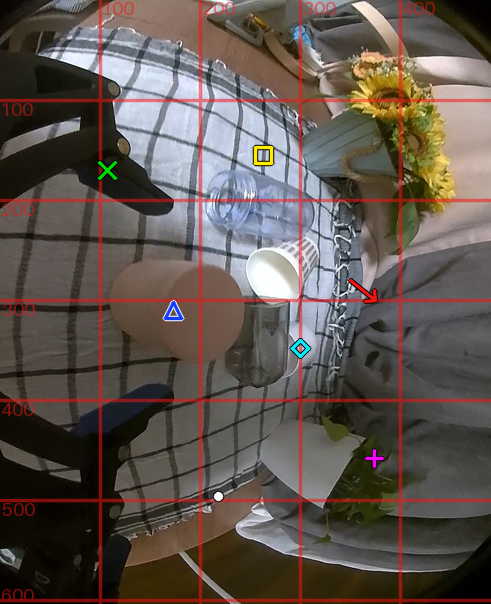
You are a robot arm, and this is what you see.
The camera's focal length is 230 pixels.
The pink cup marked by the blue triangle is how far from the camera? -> ~11.6cm.
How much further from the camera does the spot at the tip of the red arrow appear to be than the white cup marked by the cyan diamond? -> ~17.3cm.
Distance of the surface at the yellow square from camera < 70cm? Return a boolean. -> True
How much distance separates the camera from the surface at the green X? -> ~6.1cm.
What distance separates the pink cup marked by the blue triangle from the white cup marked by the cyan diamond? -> ~19.4cm.
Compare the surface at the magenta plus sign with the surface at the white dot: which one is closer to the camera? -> The surface at the magenta plus sign.
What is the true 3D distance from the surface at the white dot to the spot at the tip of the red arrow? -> ~49.1cm.
